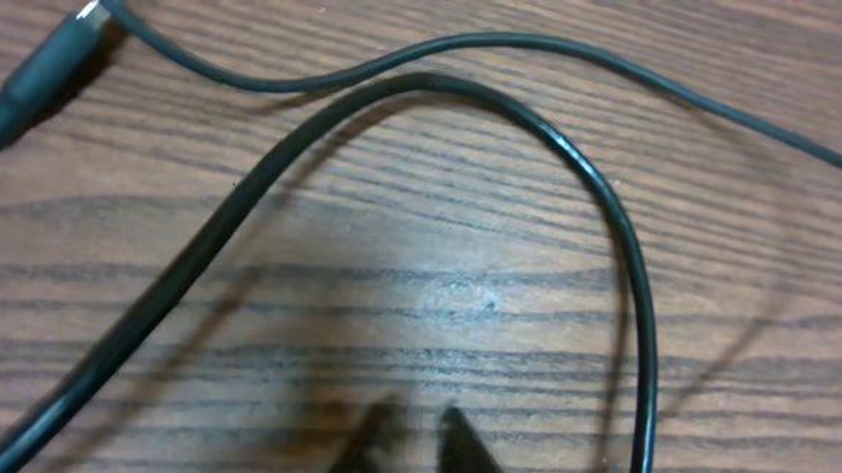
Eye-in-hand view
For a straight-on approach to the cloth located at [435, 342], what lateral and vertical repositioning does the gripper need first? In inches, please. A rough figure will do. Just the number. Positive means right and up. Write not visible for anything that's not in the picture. not visible
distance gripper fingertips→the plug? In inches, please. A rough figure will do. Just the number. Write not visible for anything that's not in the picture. 5
